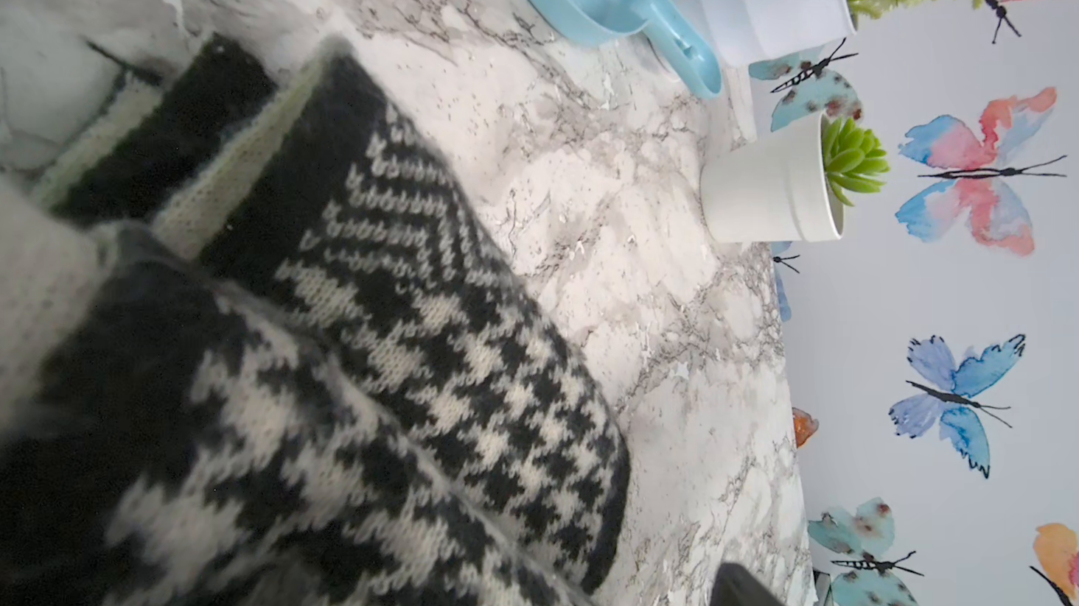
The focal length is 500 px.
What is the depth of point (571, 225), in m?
0.27
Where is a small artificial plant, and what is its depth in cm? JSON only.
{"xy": [855, 158], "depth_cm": 35.4}
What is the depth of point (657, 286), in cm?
33.7
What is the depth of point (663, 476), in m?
0.32
